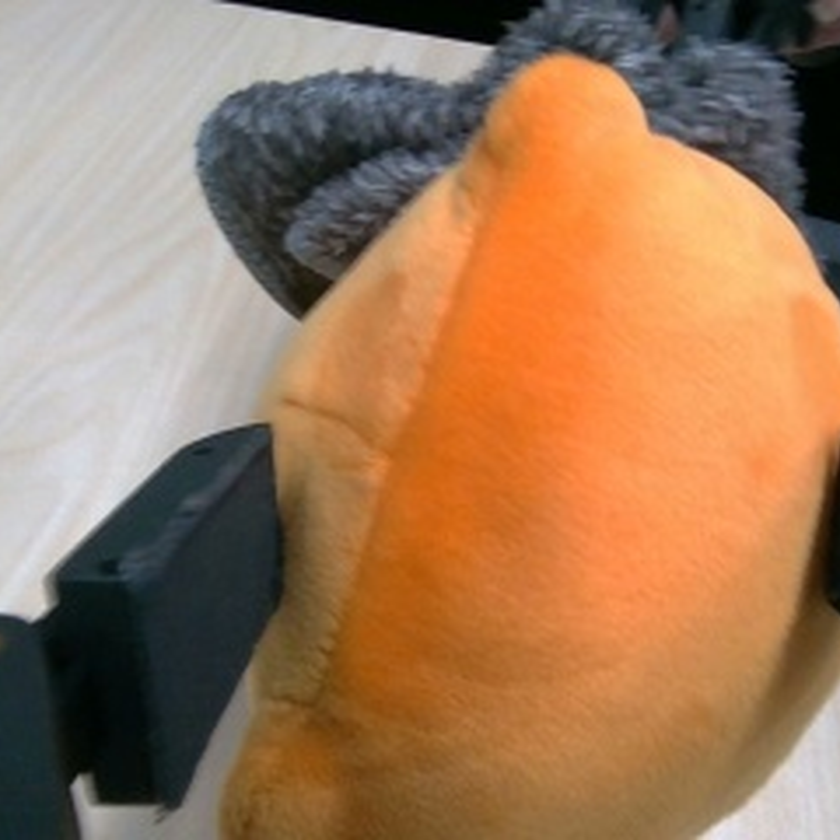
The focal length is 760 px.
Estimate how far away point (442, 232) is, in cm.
8.7
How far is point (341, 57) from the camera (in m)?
0.405
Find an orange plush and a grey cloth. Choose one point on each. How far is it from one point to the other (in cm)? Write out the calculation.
Orange plush: pixel (572, 390), depth ≈ 8.1 cm
Grey cloth: pixel (323, 148), depth ≈ 14.4 cm
Offset across the image ≈ 6.3 cm
Depth offset = 14.4 − 8.1 = 6.3 cm
Distance = √(offset across the image² + depth offset²) = √(6.3² + 6.3²) = 8.9 cm
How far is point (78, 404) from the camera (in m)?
0.228
